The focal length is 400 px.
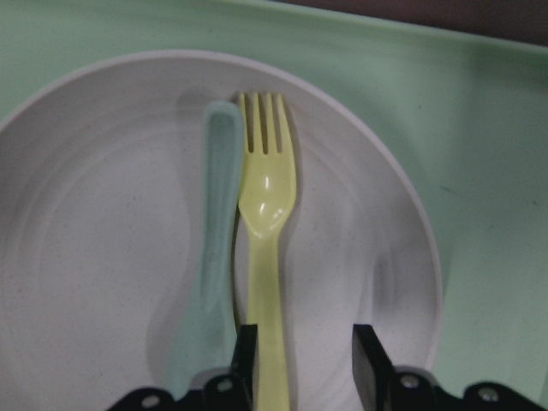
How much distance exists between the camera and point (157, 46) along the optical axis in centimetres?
16.8

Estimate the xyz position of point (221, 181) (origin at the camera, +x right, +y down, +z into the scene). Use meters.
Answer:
(-0.023, -0.010, 0.168)

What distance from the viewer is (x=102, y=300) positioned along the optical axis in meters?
0.181

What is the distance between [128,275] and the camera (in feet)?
0.588

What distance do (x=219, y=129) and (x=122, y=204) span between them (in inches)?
2.16

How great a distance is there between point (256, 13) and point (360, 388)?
5.96 inches

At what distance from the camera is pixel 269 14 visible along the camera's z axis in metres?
0.165

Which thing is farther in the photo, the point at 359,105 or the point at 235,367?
the point at 359,105

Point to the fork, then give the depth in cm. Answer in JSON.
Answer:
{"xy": [266, 198], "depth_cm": 16.9}

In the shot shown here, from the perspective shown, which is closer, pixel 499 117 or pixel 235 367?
pixel 235 367

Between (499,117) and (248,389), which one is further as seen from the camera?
(499,117)

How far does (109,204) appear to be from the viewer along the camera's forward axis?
0.174 metres

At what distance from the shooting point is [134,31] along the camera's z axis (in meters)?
0.167

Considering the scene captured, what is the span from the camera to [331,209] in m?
0.176

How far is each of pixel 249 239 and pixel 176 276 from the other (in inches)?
1.51

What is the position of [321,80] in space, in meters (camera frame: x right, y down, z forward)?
(0.020, -0.054, 0.171)

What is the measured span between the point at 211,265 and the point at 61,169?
7.5cm

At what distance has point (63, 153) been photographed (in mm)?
165
